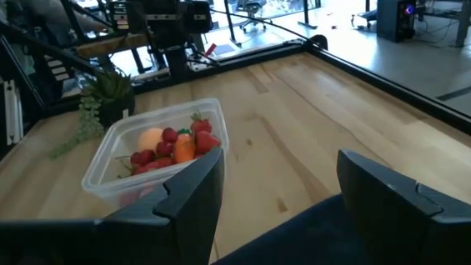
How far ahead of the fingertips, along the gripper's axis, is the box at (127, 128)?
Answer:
approx. 29.3 cm
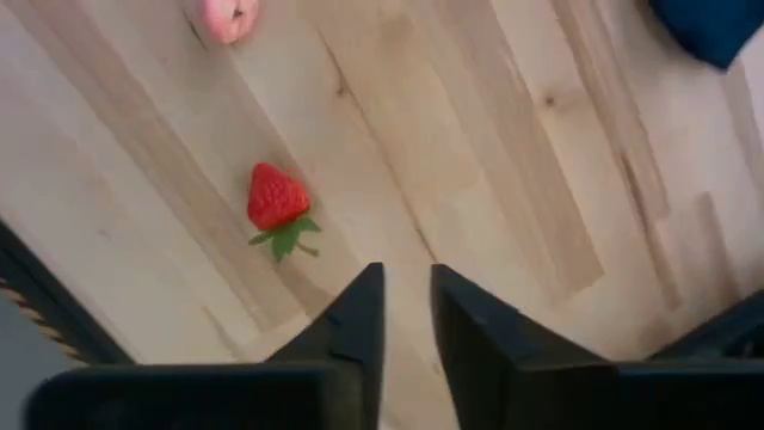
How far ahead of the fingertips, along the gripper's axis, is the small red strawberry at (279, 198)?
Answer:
approx. 9.5 cm
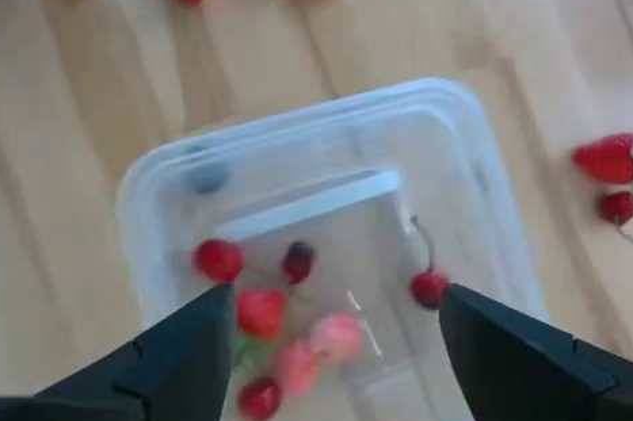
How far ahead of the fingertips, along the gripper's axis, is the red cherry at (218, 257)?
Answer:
approx. 12.6 cm
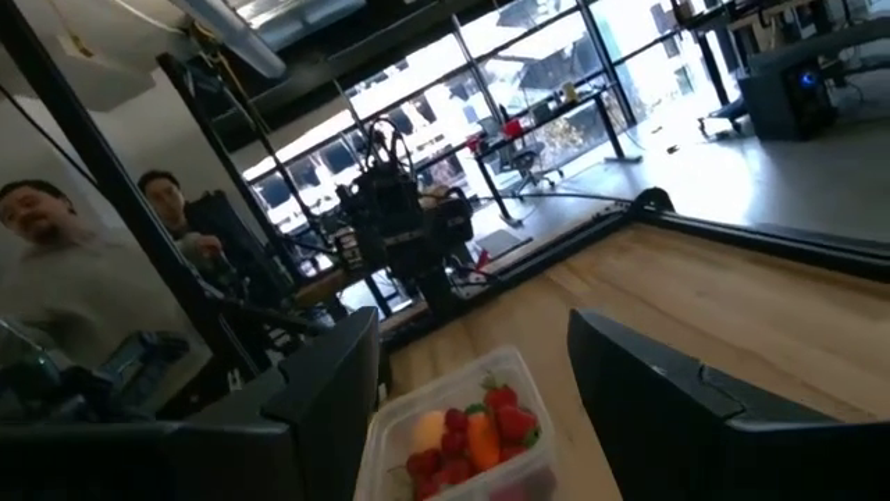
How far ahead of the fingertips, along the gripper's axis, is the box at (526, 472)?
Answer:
approx. 14.4 cm
